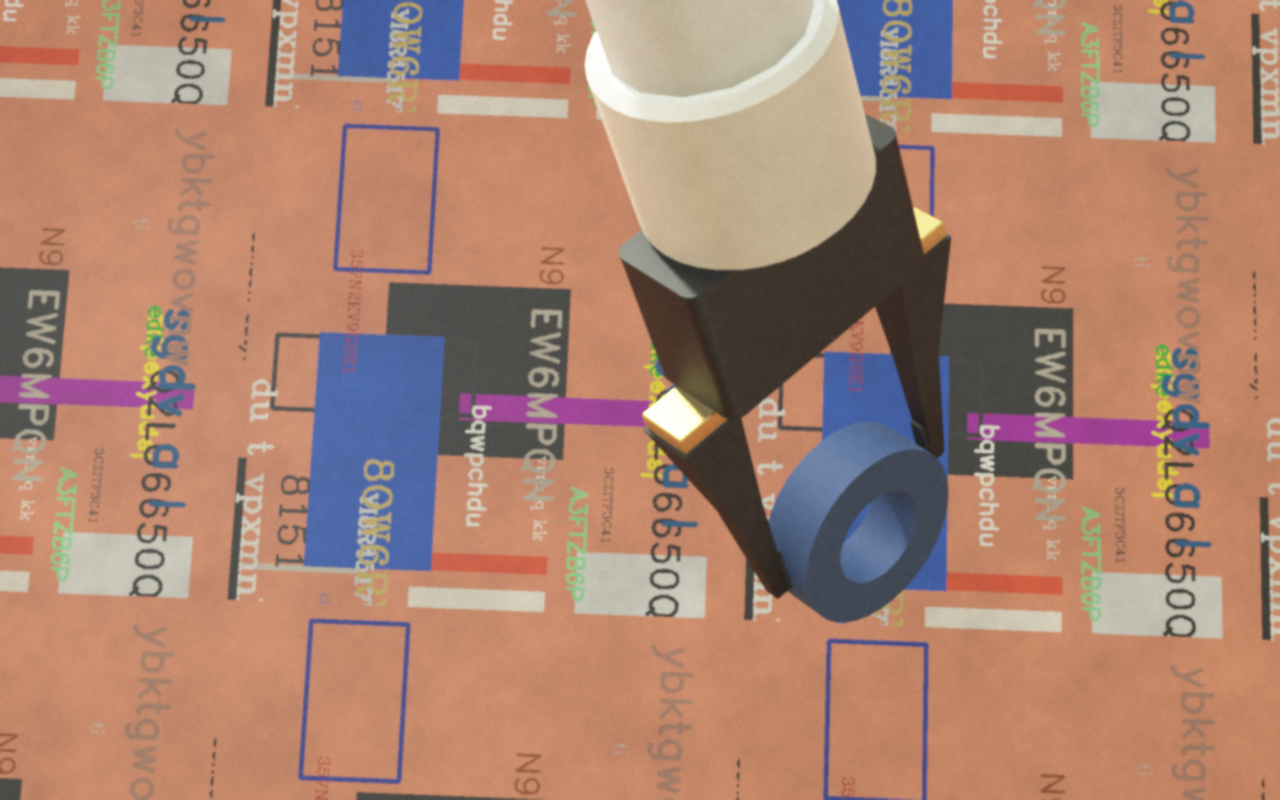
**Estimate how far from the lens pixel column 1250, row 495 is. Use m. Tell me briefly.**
The depth at pixel column 1250, row 495 is 1.54 m.

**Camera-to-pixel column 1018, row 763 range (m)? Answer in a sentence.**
From where the picture was taken, pixel column 1018, row 763 is about 1.50 m away.

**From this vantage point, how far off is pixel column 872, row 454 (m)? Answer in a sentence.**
From the lens, pixel column 872, row 454 is about 0.64 m away.

